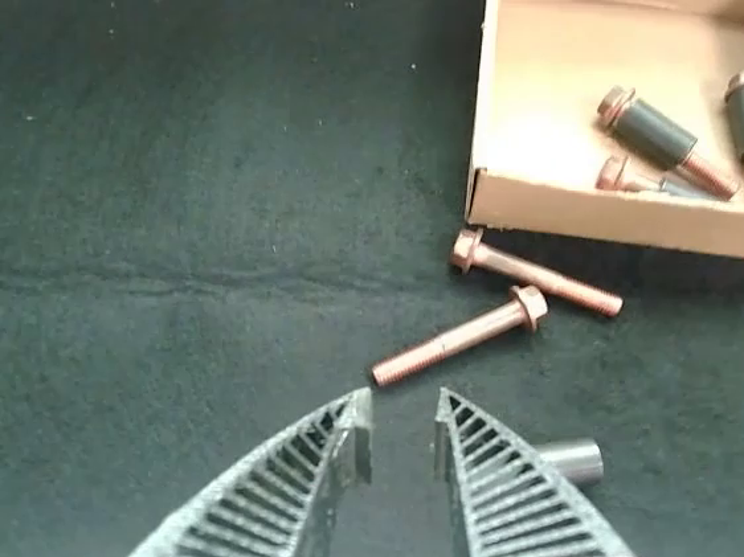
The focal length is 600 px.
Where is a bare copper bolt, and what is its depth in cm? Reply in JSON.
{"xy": [527, 307], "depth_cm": 22.6}
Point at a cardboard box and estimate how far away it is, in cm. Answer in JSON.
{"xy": [554, 53], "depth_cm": 28.0}
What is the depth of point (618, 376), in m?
0.233
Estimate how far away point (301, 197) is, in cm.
25.6
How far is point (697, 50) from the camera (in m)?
0.283
